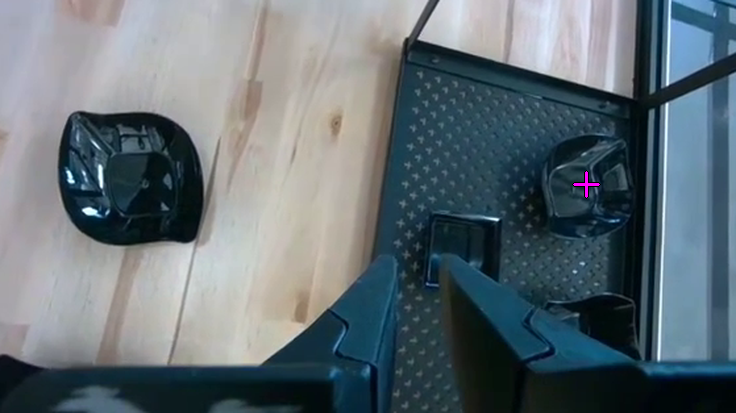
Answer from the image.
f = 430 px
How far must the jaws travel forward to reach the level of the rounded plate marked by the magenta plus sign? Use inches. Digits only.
9.8
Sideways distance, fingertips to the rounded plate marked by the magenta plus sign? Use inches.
right by 6.2
